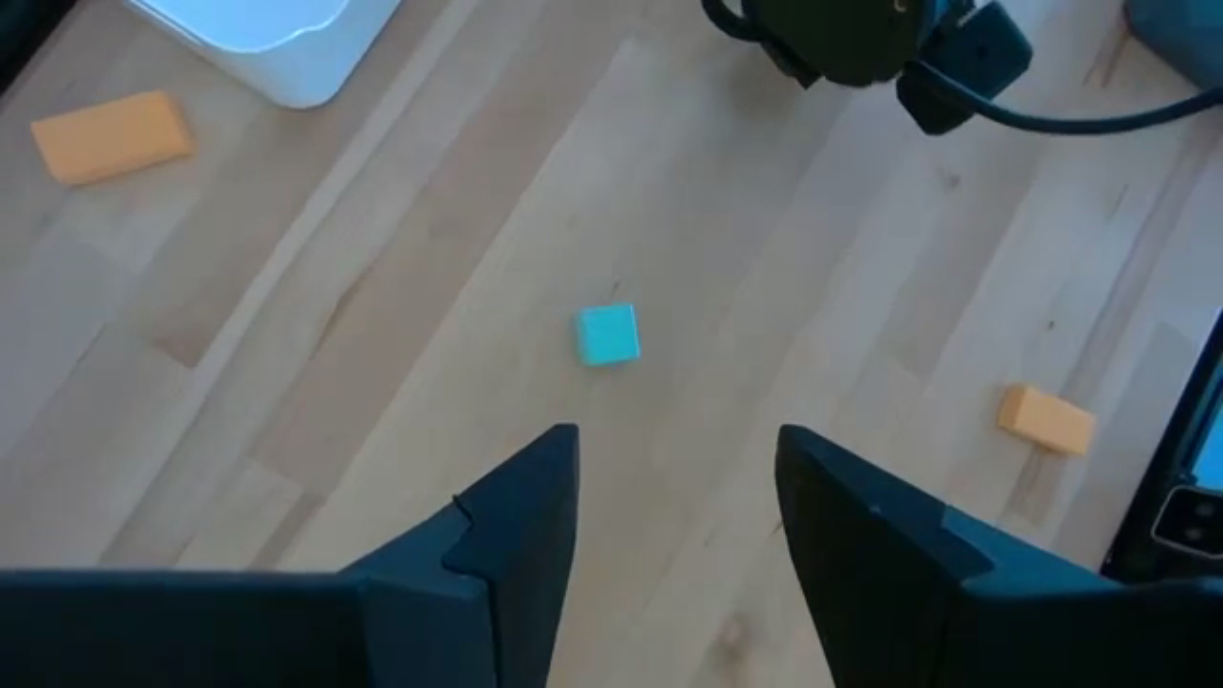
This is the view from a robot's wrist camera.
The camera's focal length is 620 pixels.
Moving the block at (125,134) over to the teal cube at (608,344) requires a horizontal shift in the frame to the right.
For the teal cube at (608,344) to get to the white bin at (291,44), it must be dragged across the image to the left.
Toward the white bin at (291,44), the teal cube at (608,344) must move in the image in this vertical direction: up.
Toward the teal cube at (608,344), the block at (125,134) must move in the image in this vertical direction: down.
